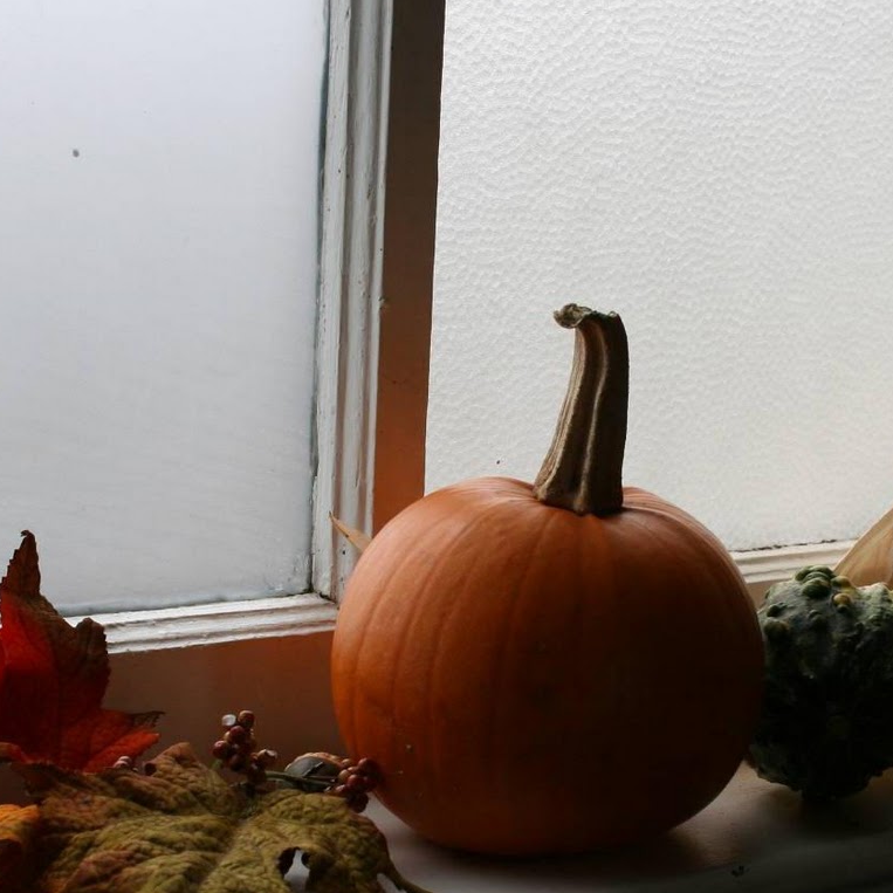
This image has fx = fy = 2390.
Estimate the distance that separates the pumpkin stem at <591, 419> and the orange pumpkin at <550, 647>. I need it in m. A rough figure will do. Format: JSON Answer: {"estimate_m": 0.09}
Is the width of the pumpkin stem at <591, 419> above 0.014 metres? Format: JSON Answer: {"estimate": true}
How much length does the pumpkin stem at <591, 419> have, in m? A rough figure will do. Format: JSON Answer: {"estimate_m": 0.07}
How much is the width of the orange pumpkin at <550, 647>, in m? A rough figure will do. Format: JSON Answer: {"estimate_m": 0.15}
